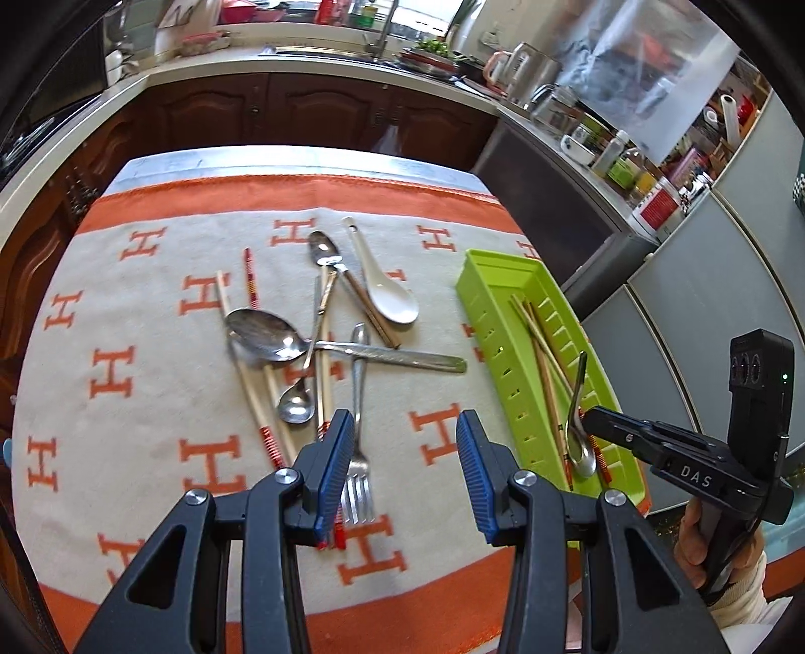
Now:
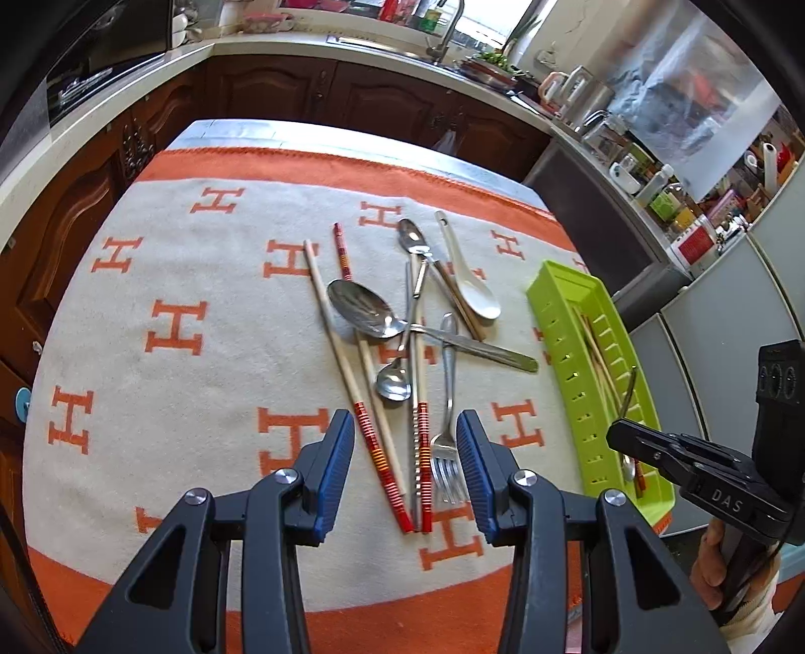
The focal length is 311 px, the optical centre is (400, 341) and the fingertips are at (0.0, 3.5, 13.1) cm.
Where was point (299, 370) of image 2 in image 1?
[211, 401]
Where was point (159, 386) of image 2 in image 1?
[102, 428]
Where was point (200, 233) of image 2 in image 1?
[128, 280]
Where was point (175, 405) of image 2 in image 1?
[116, 444]
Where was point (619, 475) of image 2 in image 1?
[561, 476]
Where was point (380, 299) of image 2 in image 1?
[282, 320]
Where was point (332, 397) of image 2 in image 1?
[241, 424]
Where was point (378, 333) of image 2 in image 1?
[279, 357]
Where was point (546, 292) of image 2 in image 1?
[472, 284]
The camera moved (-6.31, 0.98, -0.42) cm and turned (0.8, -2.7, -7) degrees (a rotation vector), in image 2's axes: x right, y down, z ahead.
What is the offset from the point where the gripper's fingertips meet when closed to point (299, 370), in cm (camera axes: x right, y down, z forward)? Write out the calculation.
Match in image 1: (211, 401)
Lens distortion: too large to triangulate
Estimated depth ≈ 19.9 cm
Right of the camera ≈ -6.8 cm
Down from the camera ≈ 1.9 cm
Offset = (right, down, depth) - fingertips = (-6.8, 1.9, 19.9) - (0.0, 3.5, 13.1) = (-6.8, -1.6, 6.8) cm
If I closed now, would that point be between the fingertips? no
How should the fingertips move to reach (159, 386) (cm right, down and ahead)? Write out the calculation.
Match in image 1: (102, 428)
Lens distortion: too large to triangulate
Estimated depth ≈ 15.5 cm
Right of the camera ≈ -15.7 cm
Down from the camera ≈ 2.9 cm
Offset = (right, down, depth) - fingertips = (-15.7, 2.9, 15.5) - (0.0, 3.5, 13.1) = (-15.7, -0.6, 2.4) cm
If I closed now, would that point be between the fingertips? no
